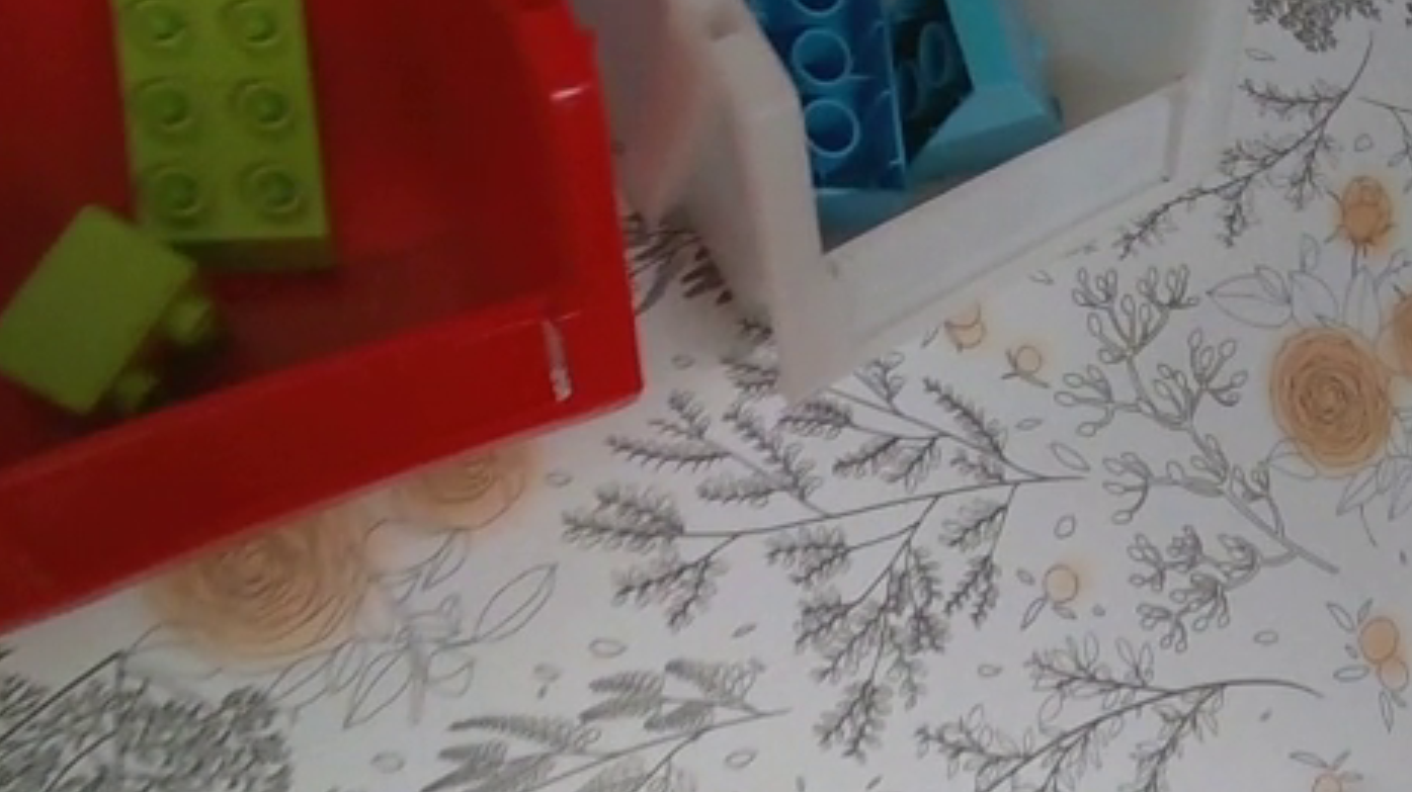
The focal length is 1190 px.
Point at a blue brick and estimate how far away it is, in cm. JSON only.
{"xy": [979, 104], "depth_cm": 24.3}
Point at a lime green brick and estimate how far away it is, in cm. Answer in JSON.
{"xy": [217, 74], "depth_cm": 21.7}
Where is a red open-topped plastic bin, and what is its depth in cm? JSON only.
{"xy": [466, 323], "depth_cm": 20.4}
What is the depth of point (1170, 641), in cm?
29.0
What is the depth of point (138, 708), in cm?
21.9
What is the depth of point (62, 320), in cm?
19.3
